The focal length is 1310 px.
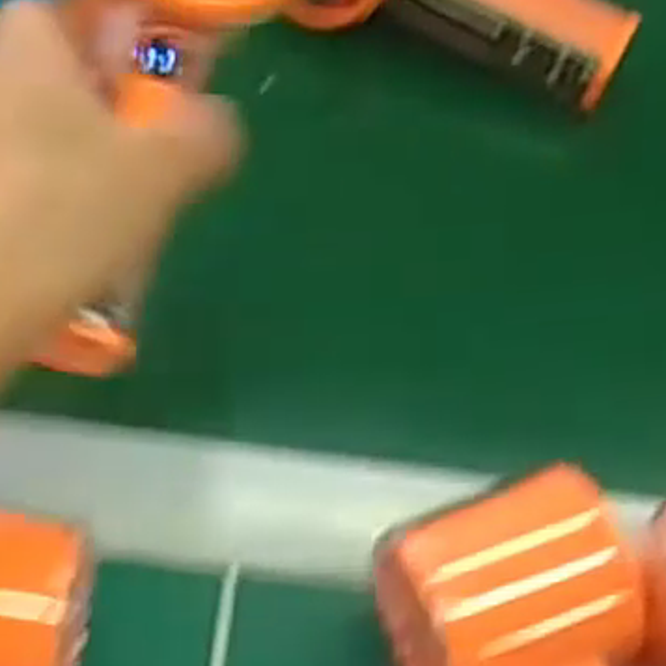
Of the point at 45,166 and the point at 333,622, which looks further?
the point at 333,622

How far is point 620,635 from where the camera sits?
1.168ft

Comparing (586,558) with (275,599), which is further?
(275,599)

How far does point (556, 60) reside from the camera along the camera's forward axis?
1.688ft

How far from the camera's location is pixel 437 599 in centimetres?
34.4

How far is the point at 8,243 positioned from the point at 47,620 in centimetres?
10.0

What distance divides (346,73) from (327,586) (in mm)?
249

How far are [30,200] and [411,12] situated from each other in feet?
0.883

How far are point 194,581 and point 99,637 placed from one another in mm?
33

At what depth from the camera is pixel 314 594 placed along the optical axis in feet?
1.323

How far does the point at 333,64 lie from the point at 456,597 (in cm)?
28.6

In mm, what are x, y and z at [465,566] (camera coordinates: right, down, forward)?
(35, 61, 350)

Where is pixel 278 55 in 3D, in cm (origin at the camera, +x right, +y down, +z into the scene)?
(-2.3, -11.9, 55.4)

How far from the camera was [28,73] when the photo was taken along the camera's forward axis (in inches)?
12.87

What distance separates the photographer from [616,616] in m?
0.354

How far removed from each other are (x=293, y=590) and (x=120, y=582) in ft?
0.172

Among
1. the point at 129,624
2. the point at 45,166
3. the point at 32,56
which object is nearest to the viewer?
the point at 45,166

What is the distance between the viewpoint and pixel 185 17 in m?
0.357

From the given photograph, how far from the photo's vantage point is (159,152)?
32.6 centimetres

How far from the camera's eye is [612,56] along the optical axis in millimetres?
516

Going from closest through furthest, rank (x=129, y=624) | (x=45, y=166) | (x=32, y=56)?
(x=45, y=166)
(x=32, y=56)
(x=129, y=624)

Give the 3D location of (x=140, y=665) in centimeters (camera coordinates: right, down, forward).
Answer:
(-5.5, 9.4, 37.8)

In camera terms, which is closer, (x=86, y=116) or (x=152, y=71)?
(x=86, y=116)
